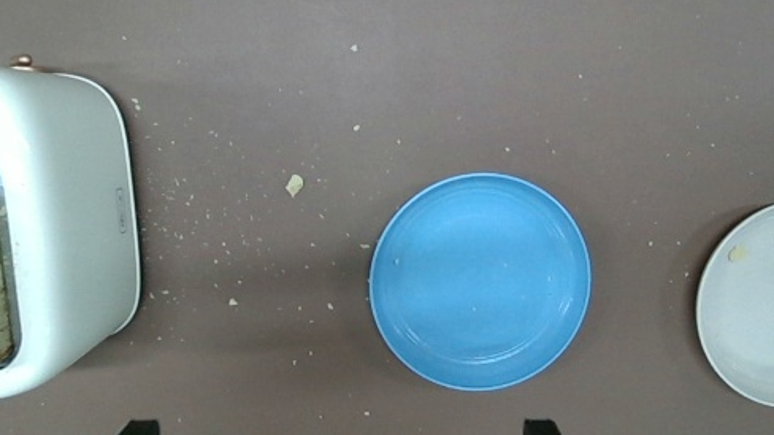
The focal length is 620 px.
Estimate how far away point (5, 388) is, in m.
0.40
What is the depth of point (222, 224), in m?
0.55
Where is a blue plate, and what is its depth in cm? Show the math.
Pixel: (481, 280)
Edges: (370, 281), (589, 281)
Apparent span = 589 − 370 = 219 px
Physical span ≈ 19.7 cm
Distance from the camera = focal length × physical span ÷ apparent span = 620 × 19.7 ÷ 219 = 55.8 cm
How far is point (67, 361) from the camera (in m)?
0.42
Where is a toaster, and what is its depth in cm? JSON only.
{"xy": [26, 126], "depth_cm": 38.9}
